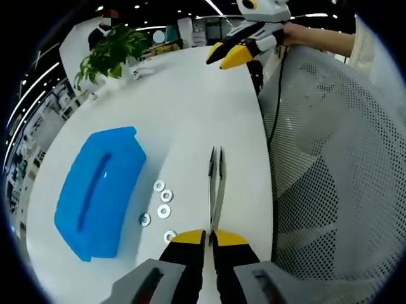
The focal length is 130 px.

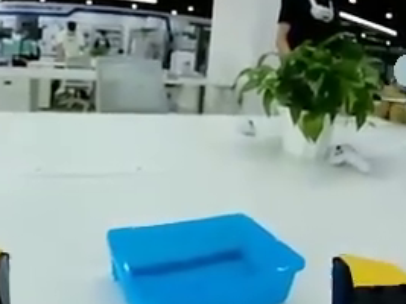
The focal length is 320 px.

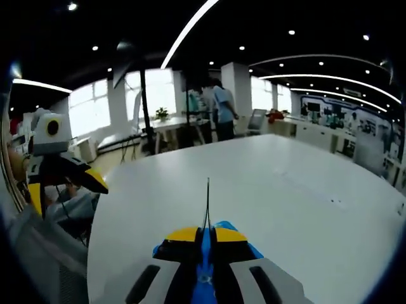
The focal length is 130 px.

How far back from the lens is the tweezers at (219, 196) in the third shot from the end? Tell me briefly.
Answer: Roughly 14.1 centimeters from the viewpoint.
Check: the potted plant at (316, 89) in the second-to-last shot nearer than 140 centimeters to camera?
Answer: yes
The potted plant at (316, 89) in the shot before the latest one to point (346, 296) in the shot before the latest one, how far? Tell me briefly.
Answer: Approximately 64.9 centimeters.
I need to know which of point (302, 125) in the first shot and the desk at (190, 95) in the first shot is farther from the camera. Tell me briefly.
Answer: I think the desk at (190, 95) in the first shot.
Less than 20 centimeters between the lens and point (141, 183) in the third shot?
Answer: no
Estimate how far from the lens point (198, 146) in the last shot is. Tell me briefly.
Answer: About 73.5 centimeters from the camera.
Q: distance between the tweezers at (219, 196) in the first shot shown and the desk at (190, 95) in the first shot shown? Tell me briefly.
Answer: roughly 24.1 centimeters
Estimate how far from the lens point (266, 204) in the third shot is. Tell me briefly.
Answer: 28.6 centimeters from the camera.
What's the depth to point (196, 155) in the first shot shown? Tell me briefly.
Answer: 17.5 centimeters from the camera.
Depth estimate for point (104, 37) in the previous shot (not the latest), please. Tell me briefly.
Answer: 475.5 centimeters, roughly.
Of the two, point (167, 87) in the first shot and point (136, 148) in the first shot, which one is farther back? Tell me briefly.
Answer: It's point (167, 87) in the first shot.
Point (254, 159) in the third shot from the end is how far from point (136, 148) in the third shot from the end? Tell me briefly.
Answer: I'd say 15.2 centimeters.
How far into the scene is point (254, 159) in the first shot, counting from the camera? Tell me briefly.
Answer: Its depth is about 16.3 centimeters.
